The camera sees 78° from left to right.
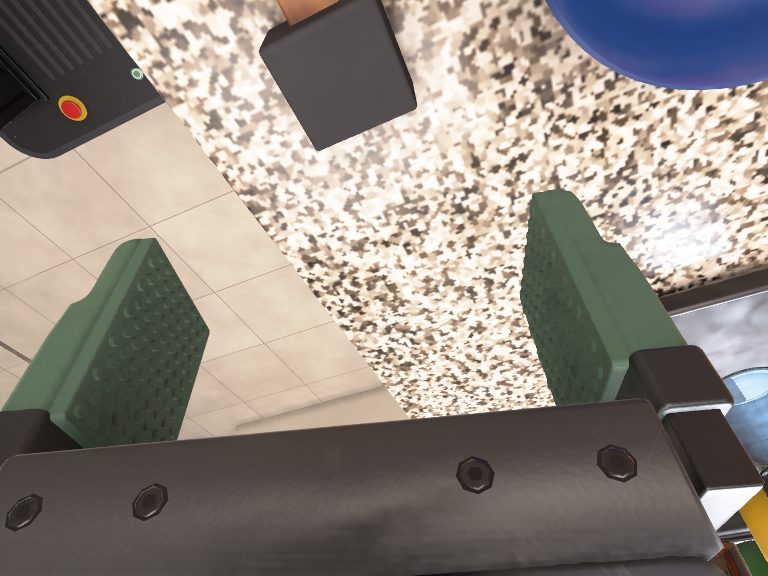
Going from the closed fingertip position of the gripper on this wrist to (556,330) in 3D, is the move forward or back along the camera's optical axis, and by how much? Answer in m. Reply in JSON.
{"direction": "back", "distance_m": 0.024}

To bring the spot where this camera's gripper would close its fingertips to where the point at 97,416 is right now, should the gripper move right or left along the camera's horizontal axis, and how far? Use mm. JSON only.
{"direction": "left", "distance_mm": 47}

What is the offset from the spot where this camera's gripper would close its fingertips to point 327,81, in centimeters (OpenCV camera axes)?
(-1.5, -8.3, 6.9)

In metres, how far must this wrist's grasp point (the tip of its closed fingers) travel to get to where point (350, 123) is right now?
0.11

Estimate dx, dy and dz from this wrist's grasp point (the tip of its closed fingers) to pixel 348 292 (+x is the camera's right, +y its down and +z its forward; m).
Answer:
(-0.016, 0.008, 0.197)

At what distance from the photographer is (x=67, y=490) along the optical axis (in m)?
0.07

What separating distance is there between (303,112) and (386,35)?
0.158ft

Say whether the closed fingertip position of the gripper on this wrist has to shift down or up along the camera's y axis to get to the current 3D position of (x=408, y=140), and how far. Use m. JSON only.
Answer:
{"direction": "up", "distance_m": 0.073}

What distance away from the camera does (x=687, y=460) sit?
0.07m

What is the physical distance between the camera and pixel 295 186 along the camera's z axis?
26.8cm

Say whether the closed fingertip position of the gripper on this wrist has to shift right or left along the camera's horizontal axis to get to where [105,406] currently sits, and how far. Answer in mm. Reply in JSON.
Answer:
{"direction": "left", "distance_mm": 47}

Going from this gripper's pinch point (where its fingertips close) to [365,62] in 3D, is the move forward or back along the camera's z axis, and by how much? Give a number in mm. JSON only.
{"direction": "forward", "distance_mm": 64}

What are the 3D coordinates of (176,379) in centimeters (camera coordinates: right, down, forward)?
(-5.4, 2.4, 12.2)

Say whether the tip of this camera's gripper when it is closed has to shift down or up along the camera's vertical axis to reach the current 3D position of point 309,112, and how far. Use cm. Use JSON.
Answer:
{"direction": "up", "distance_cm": 7.3}

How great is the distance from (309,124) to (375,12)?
54 millimetres

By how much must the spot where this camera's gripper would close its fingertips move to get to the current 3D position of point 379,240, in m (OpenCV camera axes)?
(0.006, -0.025, 0.166)

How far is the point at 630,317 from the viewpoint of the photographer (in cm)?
8.3

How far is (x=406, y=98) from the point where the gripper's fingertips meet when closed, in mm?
110

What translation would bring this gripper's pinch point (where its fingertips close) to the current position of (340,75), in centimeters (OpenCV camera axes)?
(-0.9, -8.5, 6.8)

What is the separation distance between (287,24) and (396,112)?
59mm
